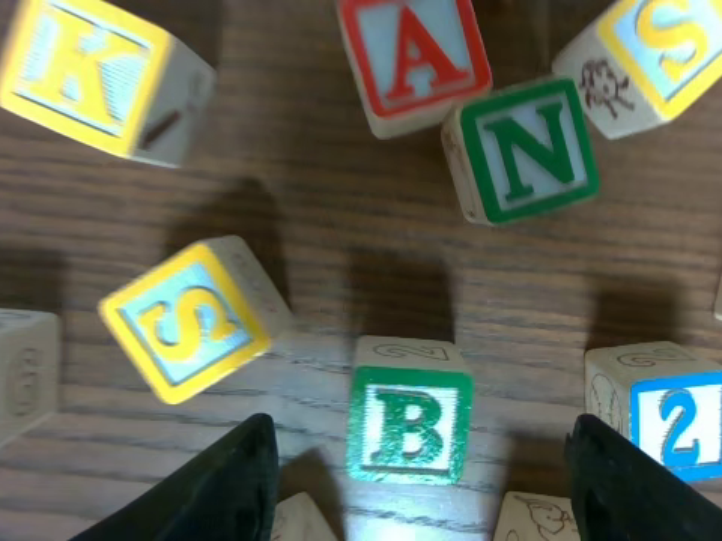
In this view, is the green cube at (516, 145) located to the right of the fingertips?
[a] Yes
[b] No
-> [a] Yes
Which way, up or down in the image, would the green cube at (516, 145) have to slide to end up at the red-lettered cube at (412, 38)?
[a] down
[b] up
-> [b] up
